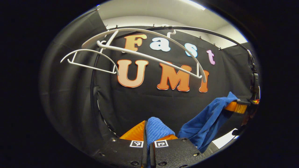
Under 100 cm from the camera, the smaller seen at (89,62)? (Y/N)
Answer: Y
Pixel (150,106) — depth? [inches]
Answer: approximately 28.2 in
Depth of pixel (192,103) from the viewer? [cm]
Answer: approximately 70.6 cm
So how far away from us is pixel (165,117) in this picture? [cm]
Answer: approximately 70.4 cm
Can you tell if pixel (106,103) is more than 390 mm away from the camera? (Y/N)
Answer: Y
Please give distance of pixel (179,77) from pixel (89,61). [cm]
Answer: approximately 96.0 cm
